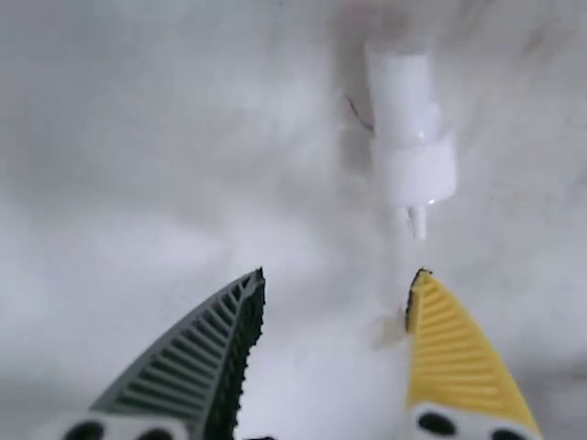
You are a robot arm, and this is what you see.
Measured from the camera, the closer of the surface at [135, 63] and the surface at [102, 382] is the surface at [135, 63].
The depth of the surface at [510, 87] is 0.133m.
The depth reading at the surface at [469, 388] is 0.086m.
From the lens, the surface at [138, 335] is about 0.185m away.
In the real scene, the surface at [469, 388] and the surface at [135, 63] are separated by 0.128m, point to point.
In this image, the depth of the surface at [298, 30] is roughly 0.125m.
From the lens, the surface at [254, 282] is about 0.123m away.
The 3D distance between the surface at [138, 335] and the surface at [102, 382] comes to 0.037m.
